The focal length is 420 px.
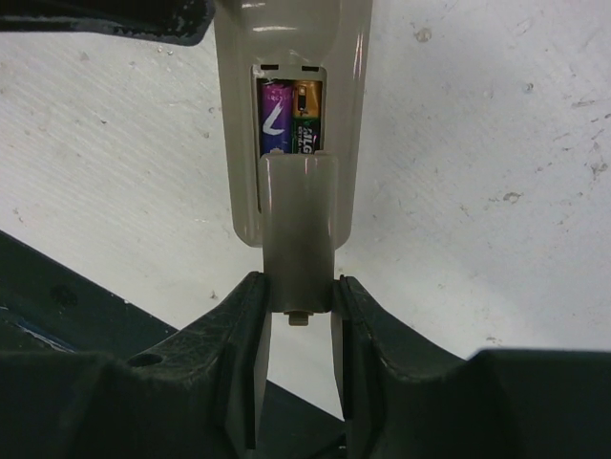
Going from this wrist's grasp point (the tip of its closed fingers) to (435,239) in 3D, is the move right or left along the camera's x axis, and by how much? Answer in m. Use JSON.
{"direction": "right", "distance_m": 0.061}

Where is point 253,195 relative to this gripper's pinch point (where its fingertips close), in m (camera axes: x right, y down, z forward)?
(-0.017, -0.030, 0.004)

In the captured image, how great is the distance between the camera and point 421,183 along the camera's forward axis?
173 millimetres

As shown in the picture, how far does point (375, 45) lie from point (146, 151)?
101mm

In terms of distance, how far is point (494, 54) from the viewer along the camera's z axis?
142 millimetres

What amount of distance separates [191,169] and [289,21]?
8.0 cm

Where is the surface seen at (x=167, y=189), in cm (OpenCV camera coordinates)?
(-6.1, -1.8, 18.3)

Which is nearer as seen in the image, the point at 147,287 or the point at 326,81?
the point at 326,81

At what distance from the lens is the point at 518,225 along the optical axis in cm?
18.1

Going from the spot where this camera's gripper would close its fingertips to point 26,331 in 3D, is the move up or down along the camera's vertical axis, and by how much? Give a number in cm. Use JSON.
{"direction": "down", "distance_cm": 4.2}

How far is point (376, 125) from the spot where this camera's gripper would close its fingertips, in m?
0.066

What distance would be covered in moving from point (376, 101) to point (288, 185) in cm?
5.3

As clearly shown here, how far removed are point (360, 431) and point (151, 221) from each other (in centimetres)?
14.8

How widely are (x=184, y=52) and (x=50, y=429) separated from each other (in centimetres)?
14.4

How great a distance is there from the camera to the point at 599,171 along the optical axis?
0.538ft

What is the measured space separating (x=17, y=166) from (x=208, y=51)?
10.4cm

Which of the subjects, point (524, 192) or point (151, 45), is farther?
point (524, 192)

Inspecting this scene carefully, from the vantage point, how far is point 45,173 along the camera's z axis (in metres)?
0.183

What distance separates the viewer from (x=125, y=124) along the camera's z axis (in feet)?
0.548

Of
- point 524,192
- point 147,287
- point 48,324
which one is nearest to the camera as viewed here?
point 524,192

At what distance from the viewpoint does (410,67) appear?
0.147m

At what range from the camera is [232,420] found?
0.072 meters

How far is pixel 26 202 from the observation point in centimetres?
19.2

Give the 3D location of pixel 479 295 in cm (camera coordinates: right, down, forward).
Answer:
(8.8, 3.3, 20.7)

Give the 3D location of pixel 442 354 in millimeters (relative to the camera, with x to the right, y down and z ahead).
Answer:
(25, 23, 77)

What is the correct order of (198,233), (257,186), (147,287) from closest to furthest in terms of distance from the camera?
1. (257,186)
2. (198,233)
3. (147,287)

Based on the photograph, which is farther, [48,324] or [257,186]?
[48,324]
